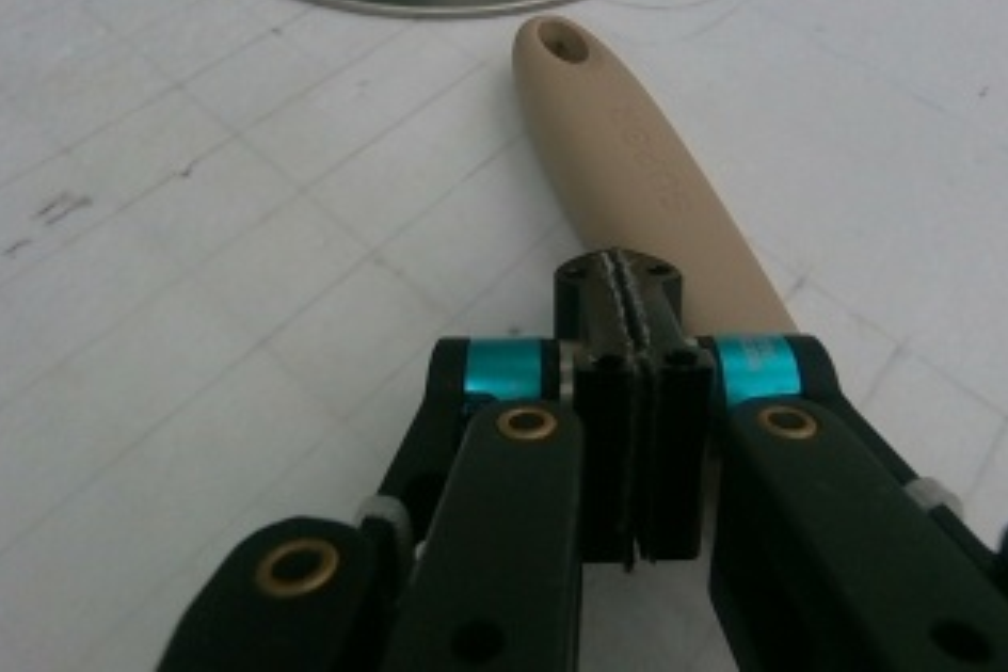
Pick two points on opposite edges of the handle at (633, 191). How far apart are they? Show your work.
Physical span ≈ 2.0 cm
Opposite edges: (578, 228), (688, 157)
Span in the image = √((688 − 578)² + (228 − 157)²) = 131 px
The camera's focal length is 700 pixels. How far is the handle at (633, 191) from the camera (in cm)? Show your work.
Distance from the camera = focal length × physical span ÷ span in the image = 700 × 2.0 ÷ 131 = 10.7 cm
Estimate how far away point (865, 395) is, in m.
0.112
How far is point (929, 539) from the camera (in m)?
0.051
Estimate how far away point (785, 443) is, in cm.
6.2
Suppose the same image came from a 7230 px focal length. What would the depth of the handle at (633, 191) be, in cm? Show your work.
Distance from the camera = focal length × physical span ÷ span in the image = 7230 × 2.0 ÷ 131 = 110.4 cm
